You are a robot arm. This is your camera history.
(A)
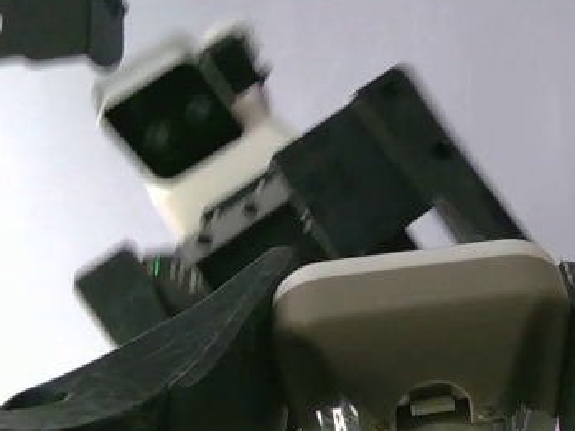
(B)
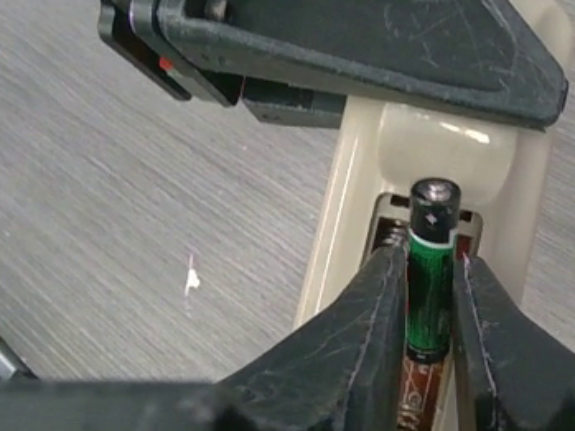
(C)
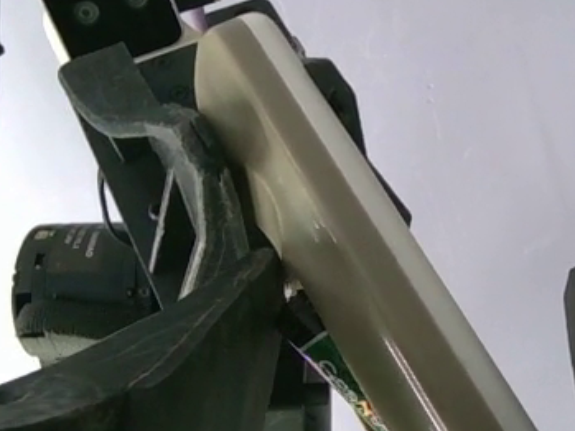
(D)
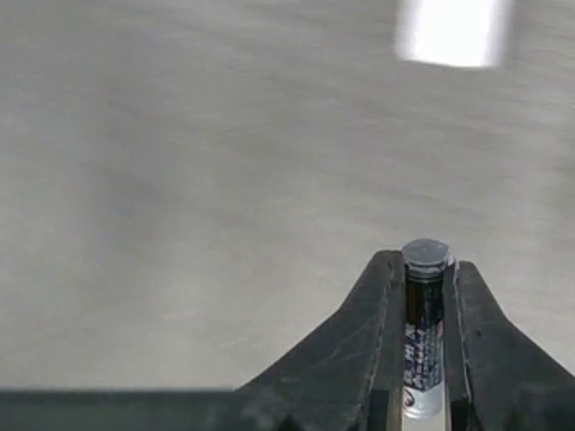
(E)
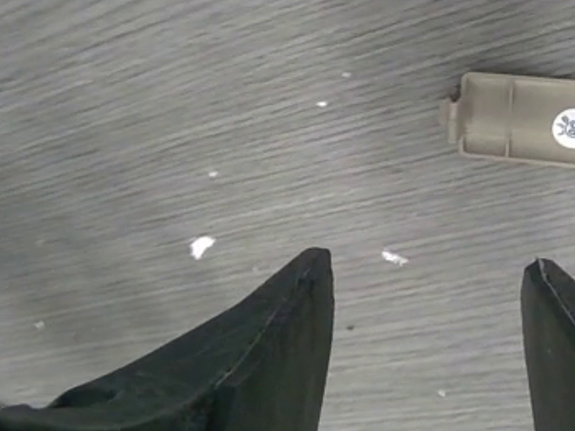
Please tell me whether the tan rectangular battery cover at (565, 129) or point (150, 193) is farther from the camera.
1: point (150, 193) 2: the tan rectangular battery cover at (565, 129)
1
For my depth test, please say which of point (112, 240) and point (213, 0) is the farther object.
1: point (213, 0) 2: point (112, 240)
2
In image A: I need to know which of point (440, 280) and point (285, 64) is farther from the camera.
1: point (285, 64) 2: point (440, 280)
1
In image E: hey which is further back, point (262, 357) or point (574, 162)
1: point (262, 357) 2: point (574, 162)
2
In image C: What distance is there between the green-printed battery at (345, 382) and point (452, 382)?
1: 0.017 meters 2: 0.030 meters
2
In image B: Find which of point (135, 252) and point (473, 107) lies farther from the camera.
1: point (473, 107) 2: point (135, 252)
2
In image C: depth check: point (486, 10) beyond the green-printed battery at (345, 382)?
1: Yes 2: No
1
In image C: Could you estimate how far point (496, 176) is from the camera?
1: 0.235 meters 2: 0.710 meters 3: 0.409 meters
2
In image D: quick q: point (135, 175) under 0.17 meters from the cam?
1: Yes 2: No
2
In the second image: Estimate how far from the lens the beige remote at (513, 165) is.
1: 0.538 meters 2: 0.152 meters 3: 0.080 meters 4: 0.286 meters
2
